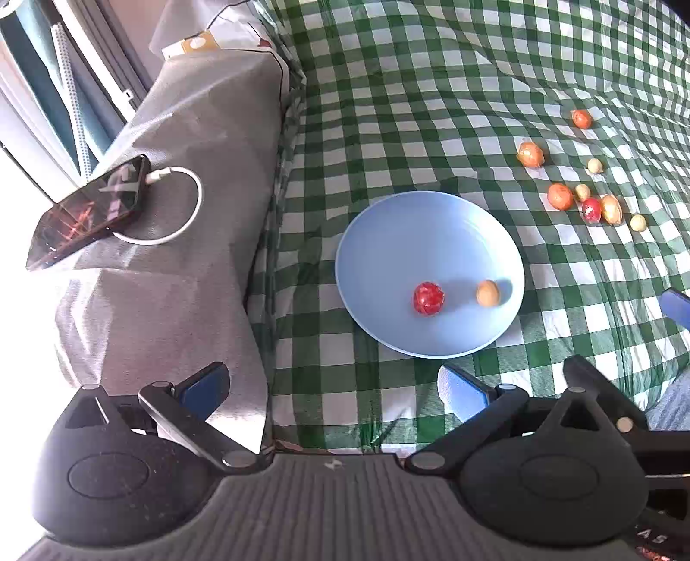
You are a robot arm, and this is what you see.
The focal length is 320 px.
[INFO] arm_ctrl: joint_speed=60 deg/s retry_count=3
How far back from the lens is the spot at pixel <95, 141>? No need to be exact. Answer in a sentence.
The spot at pixel <95, 141> appears at a camera distance of 55 centimeters.
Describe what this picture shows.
A black gripper is over a green and white checked cloth with a light blue plate and small round red, orange and tan items, while a phone with a cable plugged in lies on grey fabric to the left.
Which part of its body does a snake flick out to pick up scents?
Its forked tongue
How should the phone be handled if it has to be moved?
Hold it gently by its edges and take care not to pull on the cable plugged into it.
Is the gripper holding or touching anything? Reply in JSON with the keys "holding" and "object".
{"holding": false, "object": null}
What's the camera depth reading for the spot at pixel <327, 42>? No need to be exact. Answer in a sentence.
The estimated depth of the spot at pixel <327, 42> from the camera is 47 centimeters.
depth from camera for the red wrapped fruit located at <428, 297>
No need to be exact. Answer in a sentence.
The depth of the red wrapped fruit located at <428, 297> is 29 centimeters.
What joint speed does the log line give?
The log line gives a joint speed of 60 deg/s.
i need the depth for the light blue plate located at <388, 241>
No need to be exact. Answer in a sentence.
The distance from the camera to the light blue plate located at <388, 241> is 35 centimeters.
